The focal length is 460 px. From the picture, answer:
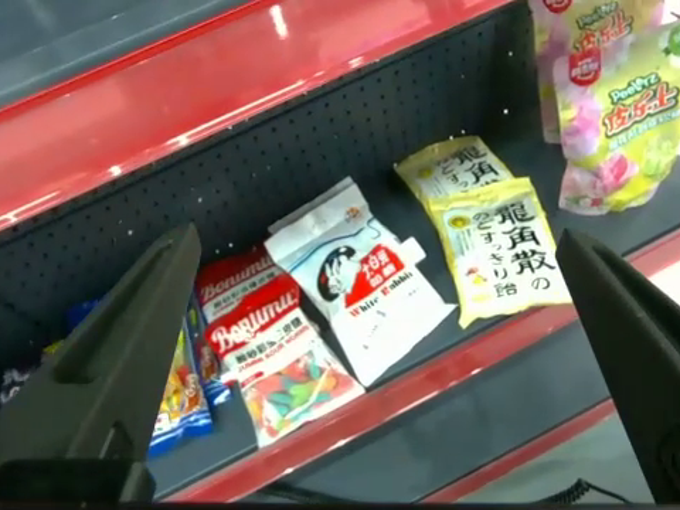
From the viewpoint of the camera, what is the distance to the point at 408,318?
530 mm

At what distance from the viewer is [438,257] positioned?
1.916 feet

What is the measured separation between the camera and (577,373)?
2.818 feet

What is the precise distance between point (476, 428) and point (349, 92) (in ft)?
2.036

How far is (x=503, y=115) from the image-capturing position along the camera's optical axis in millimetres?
700

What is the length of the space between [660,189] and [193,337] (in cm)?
61.5

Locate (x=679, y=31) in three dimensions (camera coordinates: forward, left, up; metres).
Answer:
(0.472, -0.343, 0.226)

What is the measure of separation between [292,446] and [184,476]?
119 mm

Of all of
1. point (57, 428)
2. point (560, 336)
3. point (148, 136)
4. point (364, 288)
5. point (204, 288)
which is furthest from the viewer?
point (560, 336)

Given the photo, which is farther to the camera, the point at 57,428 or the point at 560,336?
the point at 560,336

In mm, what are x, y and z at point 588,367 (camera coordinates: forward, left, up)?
(861, -463, -211)

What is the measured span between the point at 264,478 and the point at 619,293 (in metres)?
0.491

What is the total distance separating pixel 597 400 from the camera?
2.716ft

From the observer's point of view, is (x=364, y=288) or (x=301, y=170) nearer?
(x=364, y=288)

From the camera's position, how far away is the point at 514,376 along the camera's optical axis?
2.882 ft

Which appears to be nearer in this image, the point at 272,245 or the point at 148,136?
the point at 148,136

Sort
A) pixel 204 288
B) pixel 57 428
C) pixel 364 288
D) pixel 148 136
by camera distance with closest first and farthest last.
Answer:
pixel 57 428
pixel 148 136
pixel 364 288
pixel 204 288

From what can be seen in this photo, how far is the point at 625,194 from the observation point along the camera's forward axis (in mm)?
560

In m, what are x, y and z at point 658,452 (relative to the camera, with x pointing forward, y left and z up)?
(0.089, -0.062, -0.038)

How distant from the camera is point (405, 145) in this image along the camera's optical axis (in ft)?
2.216

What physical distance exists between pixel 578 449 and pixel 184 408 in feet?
2.383

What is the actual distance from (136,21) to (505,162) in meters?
0.564

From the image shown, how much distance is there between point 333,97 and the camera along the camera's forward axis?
1.917ft
